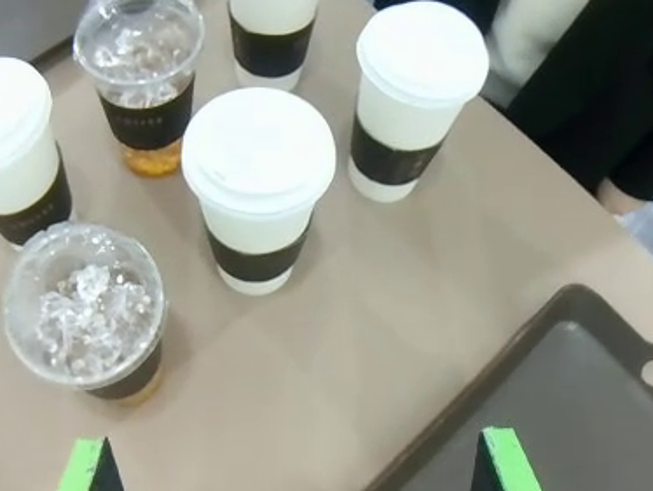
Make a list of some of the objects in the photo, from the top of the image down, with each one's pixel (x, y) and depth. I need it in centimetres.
white paper coffee cup: [421, 63], 40.3 cm
white paper coffee cup: [257, 161], 34.4 cm
clear plastic iced cup: [84, 304], 29.8 cm

